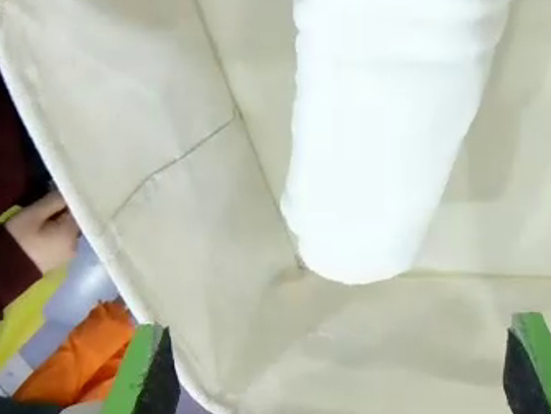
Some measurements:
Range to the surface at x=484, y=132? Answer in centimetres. 30 cm
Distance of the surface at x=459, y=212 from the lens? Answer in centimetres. 34 cm
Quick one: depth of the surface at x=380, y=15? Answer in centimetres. 21 cm
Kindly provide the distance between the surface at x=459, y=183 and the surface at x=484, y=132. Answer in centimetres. 4 cm
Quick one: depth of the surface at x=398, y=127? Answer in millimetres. 240 mm
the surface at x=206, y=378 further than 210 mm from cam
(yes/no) yes
